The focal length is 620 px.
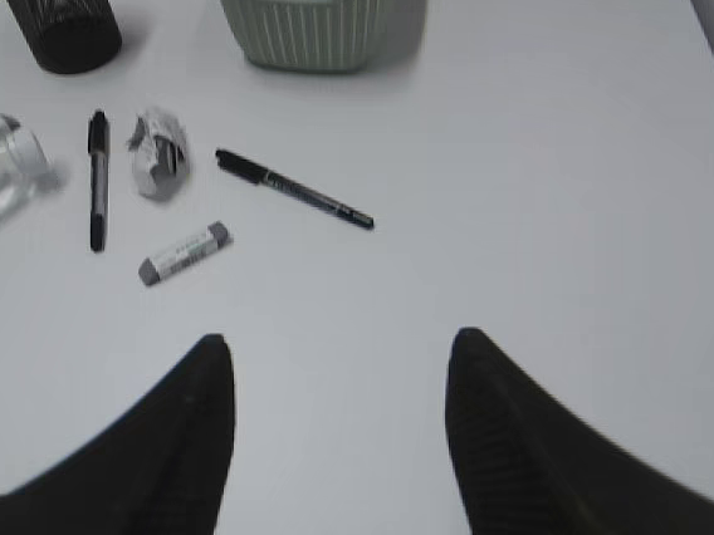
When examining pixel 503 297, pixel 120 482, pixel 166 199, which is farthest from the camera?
pixel 166 199

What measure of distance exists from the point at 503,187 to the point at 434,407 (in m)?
0.183

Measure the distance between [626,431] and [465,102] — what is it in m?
0.286

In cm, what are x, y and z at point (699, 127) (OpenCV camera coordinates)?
(27.1, -11.1, 49.2)

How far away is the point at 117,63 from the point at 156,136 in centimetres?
15.8

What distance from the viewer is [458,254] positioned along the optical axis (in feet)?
1.395

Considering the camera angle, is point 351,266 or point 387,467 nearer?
point 387,467

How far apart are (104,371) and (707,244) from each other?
40.4 cm

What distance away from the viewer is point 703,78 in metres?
0.525

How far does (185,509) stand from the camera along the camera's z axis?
8.8cm

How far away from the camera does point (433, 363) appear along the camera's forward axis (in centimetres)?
37.8

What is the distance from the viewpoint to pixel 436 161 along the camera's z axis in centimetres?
47.6

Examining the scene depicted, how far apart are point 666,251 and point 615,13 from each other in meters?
0.277

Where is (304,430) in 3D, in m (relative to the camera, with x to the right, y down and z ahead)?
(-0.030, 0.093, 0.355)

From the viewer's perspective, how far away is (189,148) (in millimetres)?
485

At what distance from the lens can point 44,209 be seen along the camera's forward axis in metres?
0.452

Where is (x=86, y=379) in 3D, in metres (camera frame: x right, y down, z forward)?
(-0.163, 0.068, 0.374)

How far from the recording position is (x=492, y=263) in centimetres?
42.0

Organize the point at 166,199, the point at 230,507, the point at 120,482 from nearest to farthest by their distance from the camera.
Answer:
the point at 120,482, the point at 230,507, the point at 166,199

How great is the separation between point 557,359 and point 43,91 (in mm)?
466

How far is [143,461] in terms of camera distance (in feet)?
0.252

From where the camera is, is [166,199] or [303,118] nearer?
[166,199]

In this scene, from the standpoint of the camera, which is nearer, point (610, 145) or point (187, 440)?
point (187, 440)
